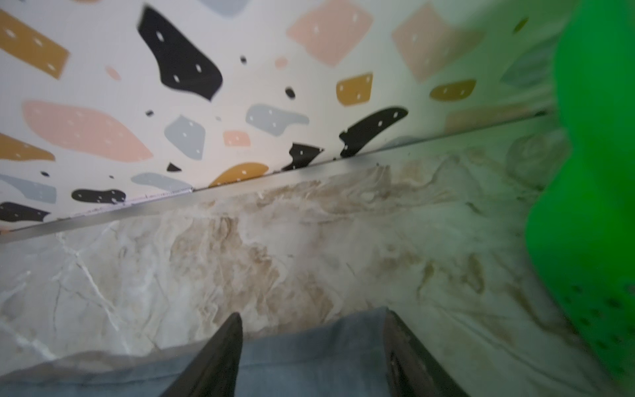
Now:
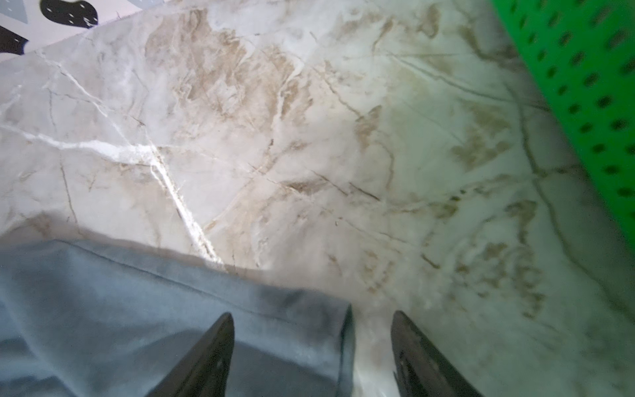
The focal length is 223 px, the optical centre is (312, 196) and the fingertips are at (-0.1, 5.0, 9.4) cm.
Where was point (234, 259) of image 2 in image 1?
out of view
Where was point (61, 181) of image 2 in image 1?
out of view
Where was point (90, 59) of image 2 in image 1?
[111, 253]
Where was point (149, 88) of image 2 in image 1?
[170, 301]
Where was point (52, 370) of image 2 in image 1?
out of view
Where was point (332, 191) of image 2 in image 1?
out of view
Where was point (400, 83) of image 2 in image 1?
[456, 347]
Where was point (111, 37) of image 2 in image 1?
[136, 232]
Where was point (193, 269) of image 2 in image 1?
out of view
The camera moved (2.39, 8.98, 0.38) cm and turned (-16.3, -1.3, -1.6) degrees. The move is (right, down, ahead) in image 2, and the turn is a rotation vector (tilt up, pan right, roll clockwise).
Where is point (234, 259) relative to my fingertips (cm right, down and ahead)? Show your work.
Same point in image 1: out of view, so can't triangulate
Depth by eye: about 12.2 cm
Right of the camera: about -4.3 cm
Down from the camera: about 3.2 cm
Offset = (right, down, depth) - fingertips = (-4.3, 3.2, 12.2) - (-0.1, 5.0, 9.4) = (-4.2, -1.8, 2.8) cm
Between the fingers? no
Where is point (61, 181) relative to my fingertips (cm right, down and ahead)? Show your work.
Same point in image 1: out of view, so can't triangulate
Depth by eye: about 16.7 cm
Right of the camera = (x - centre x) * depth / focal length = (61 - 312) * 16.7 / 223 = -18.8 cm
Down from the camera = (y - centre y) * depth / focal length = (181 - 196) * 16.7 / 223 = -1.1 cm
Offset = (right, down, depth) - fingertips = (-18.8, -1.1, 16.7) - (-0.1, 5.0, 9.4) = (-18.7, -6.1, 7.3) cm
Between the fingers? no
